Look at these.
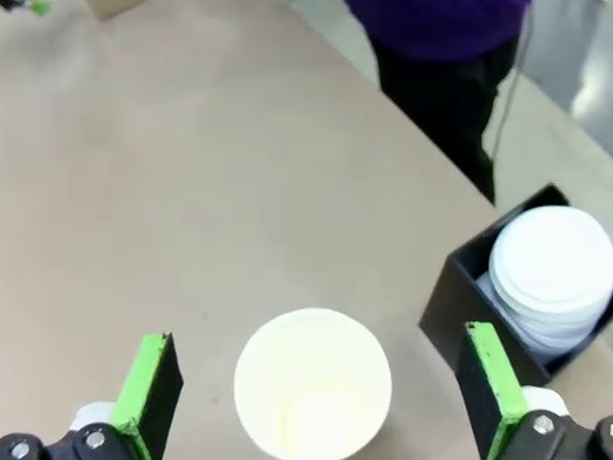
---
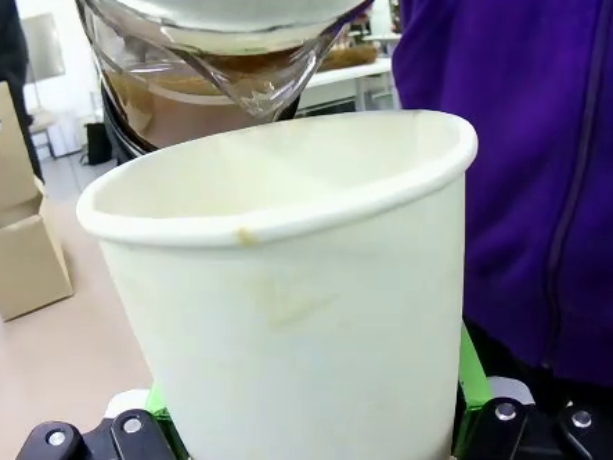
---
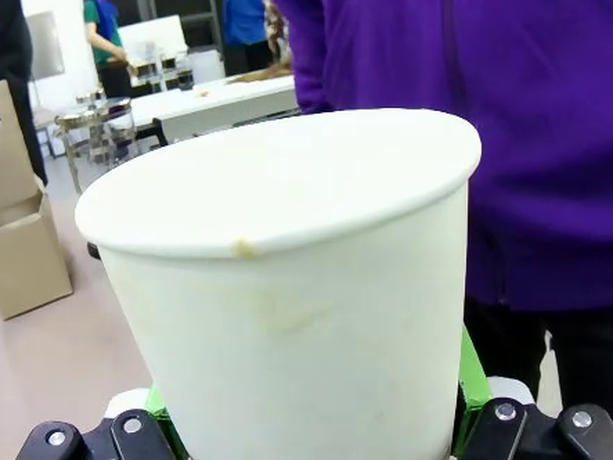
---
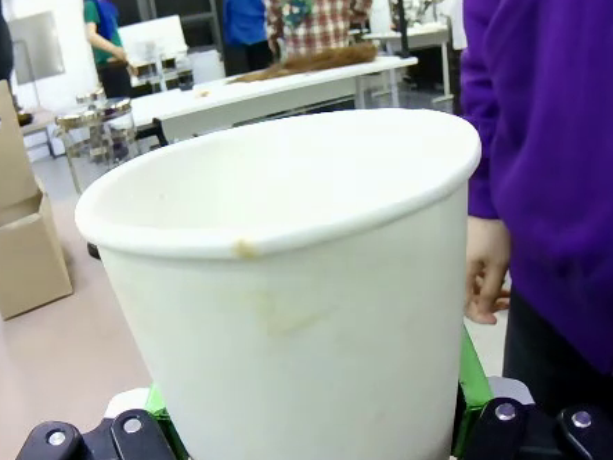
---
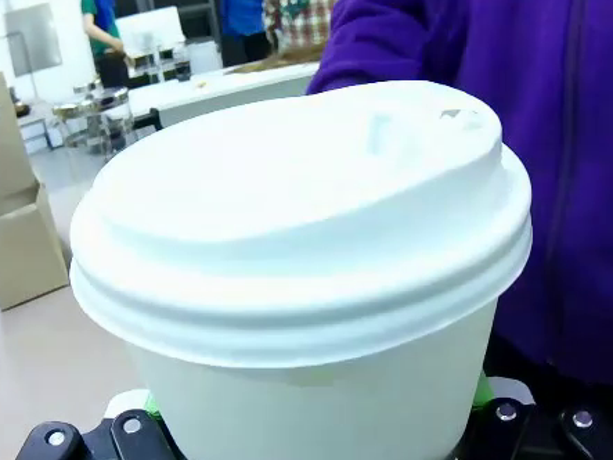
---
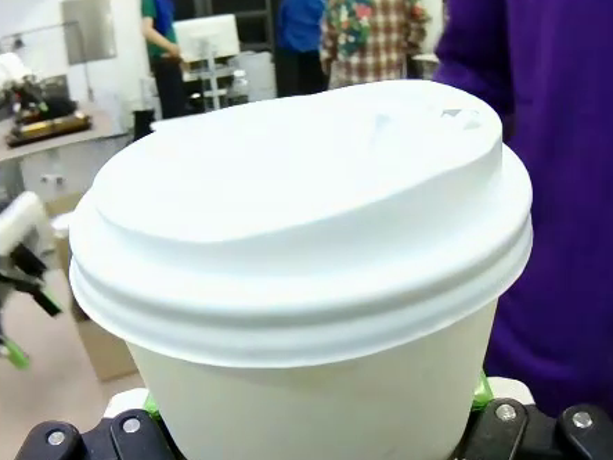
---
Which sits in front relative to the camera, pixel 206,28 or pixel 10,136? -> Pixel 10,136
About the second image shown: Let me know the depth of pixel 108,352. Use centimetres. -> 38.2 cm
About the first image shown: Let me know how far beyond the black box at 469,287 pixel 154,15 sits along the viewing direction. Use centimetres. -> 38.3 cm
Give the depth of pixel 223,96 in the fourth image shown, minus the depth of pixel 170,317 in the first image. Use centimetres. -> 113.5 cm
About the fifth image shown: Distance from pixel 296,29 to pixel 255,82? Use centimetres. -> 81.4 cm
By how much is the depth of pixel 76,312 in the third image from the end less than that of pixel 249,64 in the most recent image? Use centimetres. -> 426.3 cm
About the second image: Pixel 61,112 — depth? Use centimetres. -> 541.6 cm
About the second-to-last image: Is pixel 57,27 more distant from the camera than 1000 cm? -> Nope
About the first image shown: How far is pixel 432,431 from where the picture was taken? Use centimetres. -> 40.4 cm
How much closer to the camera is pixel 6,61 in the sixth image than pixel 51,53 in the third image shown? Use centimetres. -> 340.5 cm
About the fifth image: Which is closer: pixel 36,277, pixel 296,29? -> Pixel 36,277
